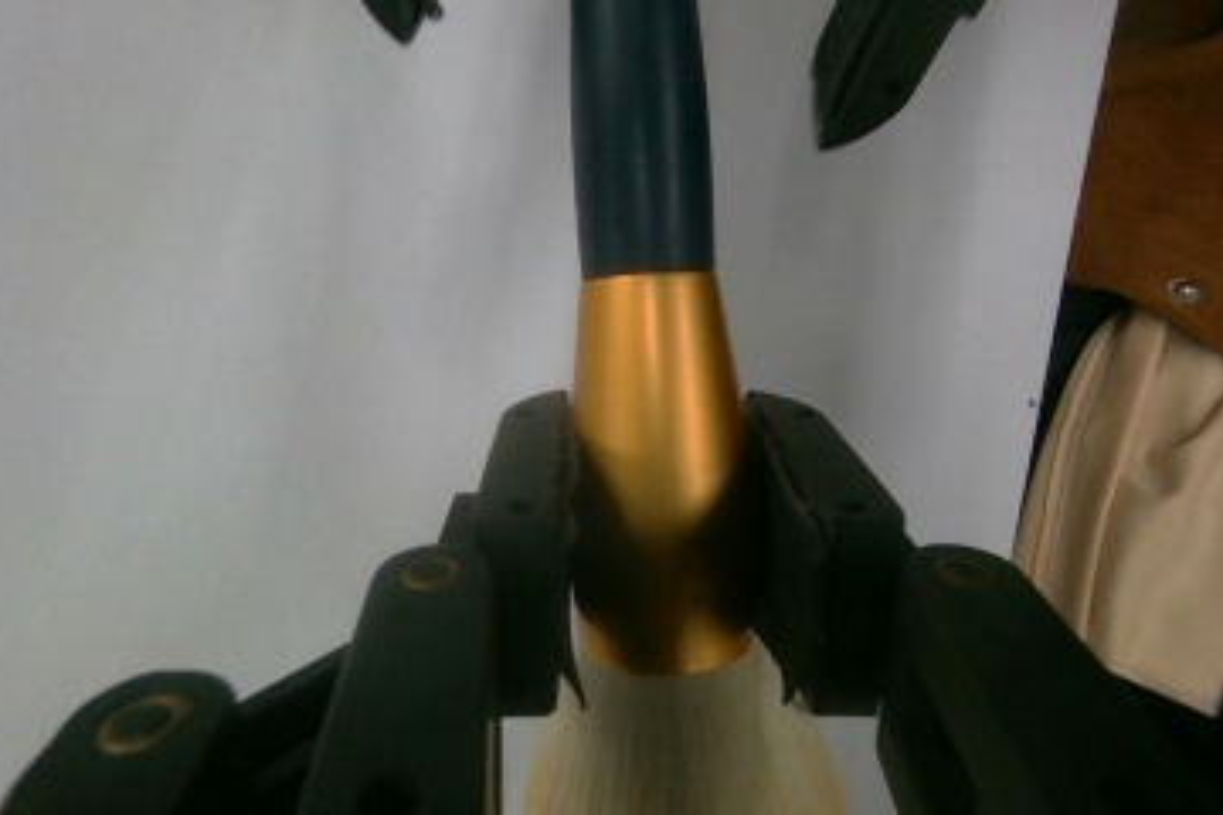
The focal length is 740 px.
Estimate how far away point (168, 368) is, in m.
0.16
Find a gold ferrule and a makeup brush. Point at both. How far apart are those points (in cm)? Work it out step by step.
Gold ferrule: pixel (664, 565), depth ≈ 7.8 cm
Makeup brush: pixel (684, 741), depth ≈ 7.7 cm
Offset in the image plane ≈ 1.9 cm
Depth offset = 7.8 - 7.7 = 0.1 cm
Total distance = sqrt(offset in the image plane^2 + depth offset^2) = sqrt(1.9^2 + 0.1^2) = 1.9 cm
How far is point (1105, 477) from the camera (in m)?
0.23
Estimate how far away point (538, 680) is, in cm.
7.2
